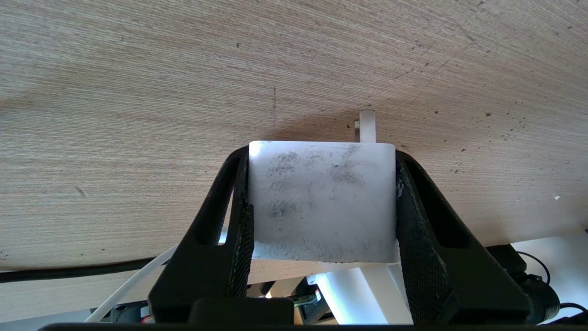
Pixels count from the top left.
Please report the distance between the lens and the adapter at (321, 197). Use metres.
0.113 metres.
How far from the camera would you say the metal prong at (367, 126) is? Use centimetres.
12.5 centimetres, roughly.
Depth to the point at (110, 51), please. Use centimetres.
The camera is 8.0 centimetres from the point at (110, 51).
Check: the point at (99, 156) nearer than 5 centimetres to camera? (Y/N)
N
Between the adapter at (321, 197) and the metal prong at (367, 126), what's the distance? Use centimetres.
Approximately 3.7 centimetres.
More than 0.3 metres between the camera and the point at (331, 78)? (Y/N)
N
